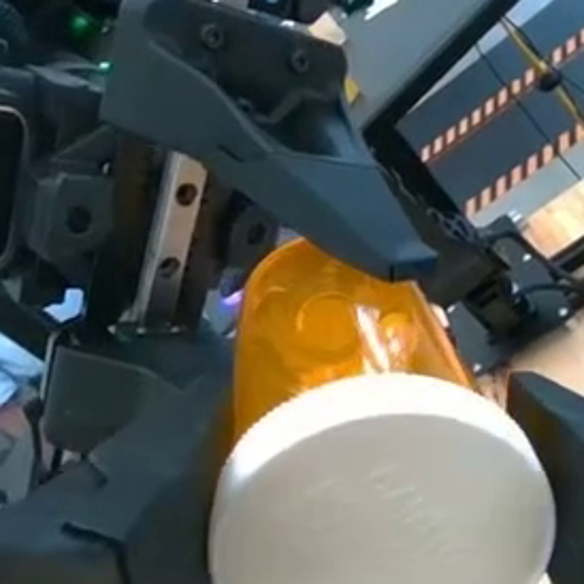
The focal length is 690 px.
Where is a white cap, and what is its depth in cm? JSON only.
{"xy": [384, 518], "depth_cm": 8.5}
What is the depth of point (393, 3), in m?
1.295
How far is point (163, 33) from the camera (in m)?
0.144
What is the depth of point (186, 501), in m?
0.077
